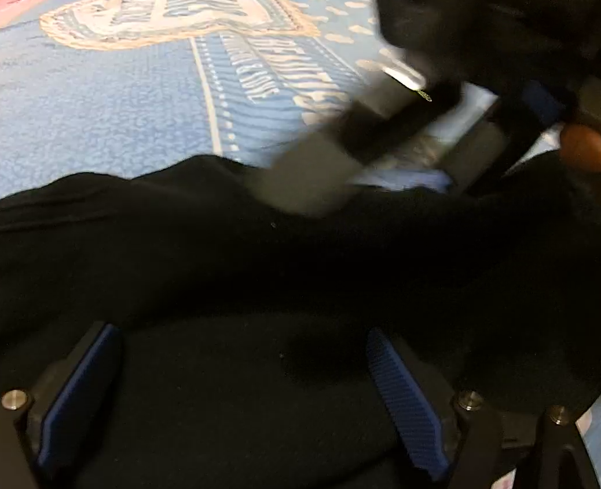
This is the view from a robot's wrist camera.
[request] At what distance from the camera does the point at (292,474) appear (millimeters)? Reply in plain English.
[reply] Somewhere near 69 mm.
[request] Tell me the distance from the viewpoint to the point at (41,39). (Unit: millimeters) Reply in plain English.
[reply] About 253 mm.
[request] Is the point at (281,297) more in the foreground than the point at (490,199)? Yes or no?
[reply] yes
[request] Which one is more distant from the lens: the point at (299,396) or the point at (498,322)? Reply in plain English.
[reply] That's the point at (498,322).
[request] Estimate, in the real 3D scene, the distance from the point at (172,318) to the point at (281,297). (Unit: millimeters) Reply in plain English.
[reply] Close to 35 mm.
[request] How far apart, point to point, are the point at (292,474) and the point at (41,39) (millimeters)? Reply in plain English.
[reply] About 424 mm, straight-line.
